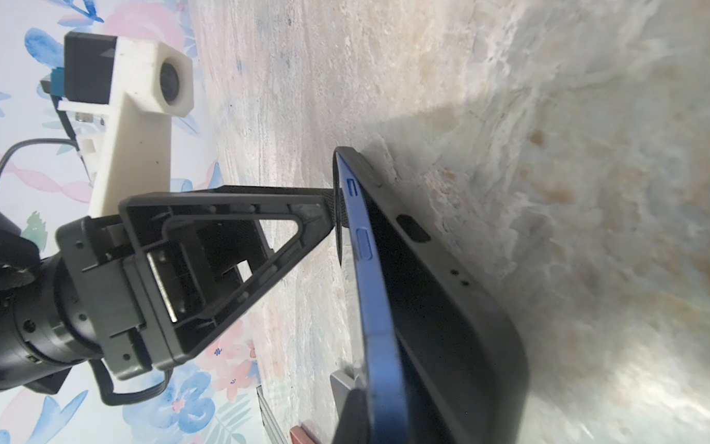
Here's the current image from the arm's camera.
(1) Measure the point at x=437, y=429 to the point at x=518, y=311, straight line.
[A] 28 mm
[B] 60 mm
Solution: [B]
(2) Check whether the distance from the camera to the point at x=156, y=256 is below 74 mm.
[A] Yes
[B] No
Solution: [B]
(3) Camera-to-point at x=499, y=203 range?
[A] 117 mm
[B] 204 mm
Solution: [A]
